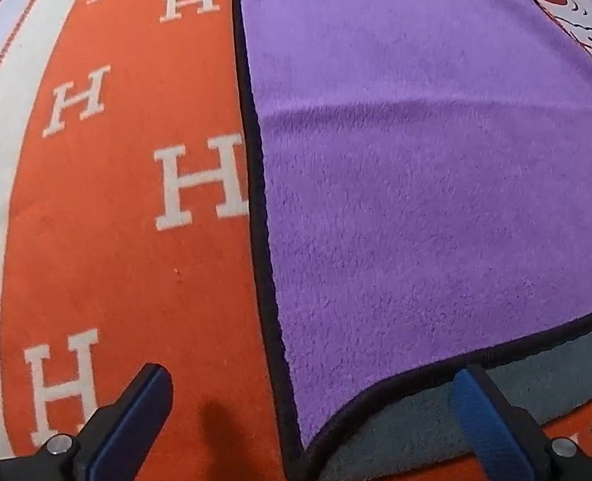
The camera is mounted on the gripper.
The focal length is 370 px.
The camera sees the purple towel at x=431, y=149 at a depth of 0.169 metres.
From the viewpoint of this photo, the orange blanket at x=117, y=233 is 0.158 metres away.
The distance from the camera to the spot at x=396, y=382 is 0.108 metres.
